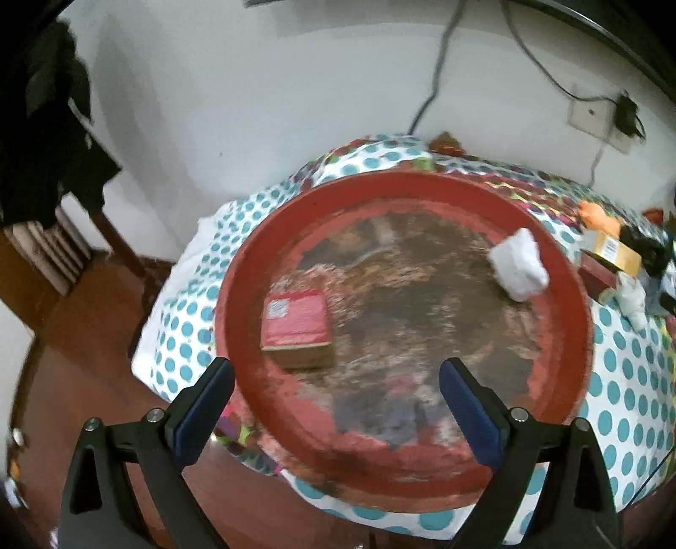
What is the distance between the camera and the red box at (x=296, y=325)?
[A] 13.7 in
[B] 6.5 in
B
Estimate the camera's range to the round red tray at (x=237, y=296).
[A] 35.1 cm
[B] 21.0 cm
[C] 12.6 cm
B
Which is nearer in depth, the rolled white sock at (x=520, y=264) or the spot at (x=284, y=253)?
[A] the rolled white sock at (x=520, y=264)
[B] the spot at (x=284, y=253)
A
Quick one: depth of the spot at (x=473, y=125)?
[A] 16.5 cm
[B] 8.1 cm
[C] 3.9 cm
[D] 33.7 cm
D
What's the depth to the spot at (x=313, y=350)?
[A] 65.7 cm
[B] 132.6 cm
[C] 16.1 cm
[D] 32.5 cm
C
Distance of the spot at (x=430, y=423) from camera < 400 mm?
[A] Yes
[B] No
A
